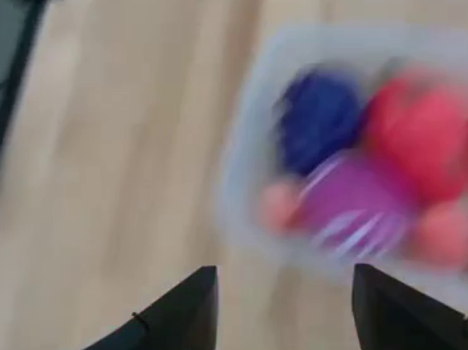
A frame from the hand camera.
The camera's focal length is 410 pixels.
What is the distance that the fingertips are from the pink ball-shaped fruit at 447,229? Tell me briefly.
Close to 119 mm.
